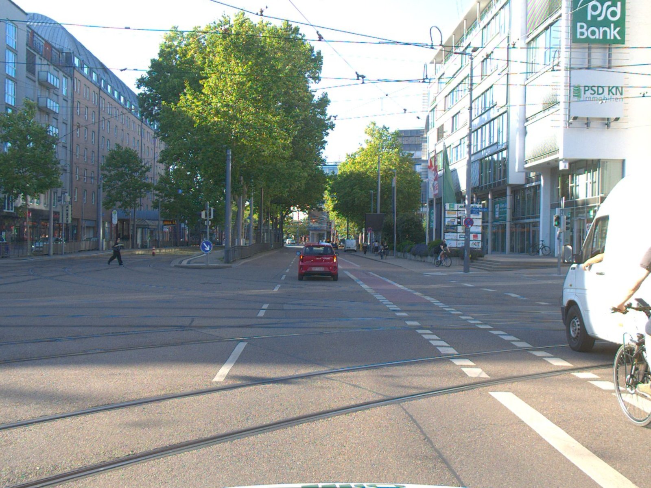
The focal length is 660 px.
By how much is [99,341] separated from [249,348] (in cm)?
237

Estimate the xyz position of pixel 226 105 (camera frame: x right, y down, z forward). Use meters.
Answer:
(-6.14, -8.22, 40.65)

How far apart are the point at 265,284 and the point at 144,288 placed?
15.9 ft

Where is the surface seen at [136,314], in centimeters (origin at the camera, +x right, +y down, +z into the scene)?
(-394, 139, 1367)

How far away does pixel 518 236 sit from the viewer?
2355 inches

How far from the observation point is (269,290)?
20923 mm

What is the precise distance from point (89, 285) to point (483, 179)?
5056cm

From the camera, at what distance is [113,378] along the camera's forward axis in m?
7.33

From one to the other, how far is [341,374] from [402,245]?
191 feet

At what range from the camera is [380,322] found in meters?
13.2

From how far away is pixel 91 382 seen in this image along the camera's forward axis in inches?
281

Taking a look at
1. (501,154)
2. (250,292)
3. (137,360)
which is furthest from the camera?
(501,154)

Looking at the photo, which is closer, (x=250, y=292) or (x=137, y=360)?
(x=137, y=360)

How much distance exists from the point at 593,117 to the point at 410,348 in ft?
127

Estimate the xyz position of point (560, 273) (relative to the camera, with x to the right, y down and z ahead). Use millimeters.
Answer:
(12676, 1487, 35511)

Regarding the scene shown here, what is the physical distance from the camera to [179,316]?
13160 mm

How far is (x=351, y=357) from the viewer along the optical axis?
9.01 meters

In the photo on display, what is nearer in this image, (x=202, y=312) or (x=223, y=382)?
(x=223, y=382)

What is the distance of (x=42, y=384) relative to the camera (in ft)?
22.9

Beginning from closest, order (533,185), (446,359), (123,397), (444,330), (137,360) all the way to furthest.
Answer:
(123,397) → (137,360) → (446,359) → (444,330) → (533,185)

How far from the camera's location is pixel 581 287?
9.90 metres

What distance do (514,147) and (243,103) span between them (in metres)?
28.0

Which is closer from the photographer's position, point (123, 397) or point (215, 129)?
point (123, 397)
